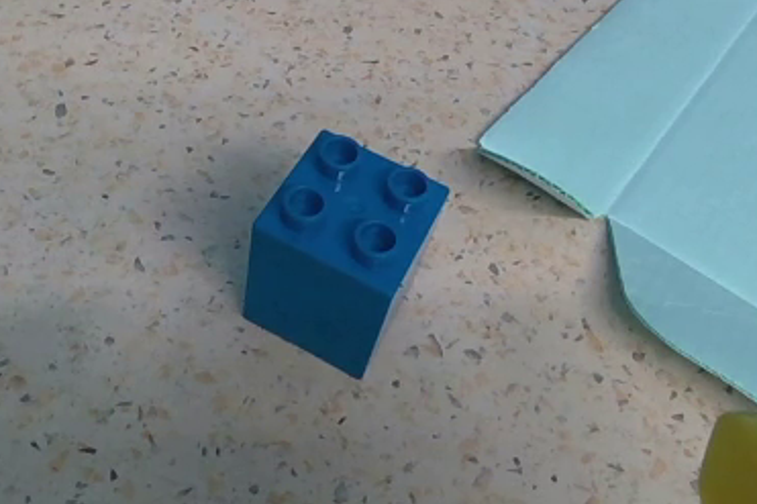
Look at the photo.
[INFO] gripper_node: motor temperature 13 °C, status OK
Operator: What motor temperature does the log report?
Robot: The log reports a motor temperature of 13 °C.
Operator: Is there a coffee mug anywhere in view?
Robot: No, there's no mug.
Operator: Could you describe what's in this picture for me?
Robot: A blue plastic toy brick with four round studs on top sits on a beige speckled surface. A folded piece of pale blue-green cardboard lies at the upper right. Part of a yellowish object pokes in at the lower right corner.
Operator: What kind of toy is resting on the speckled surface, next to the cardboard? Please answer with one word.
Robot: Brick
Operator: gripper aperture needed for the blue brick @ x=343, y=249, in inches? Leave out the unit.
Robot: 1.2
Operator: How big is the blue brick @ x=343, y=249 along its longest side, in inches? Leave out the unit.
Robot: 1.9
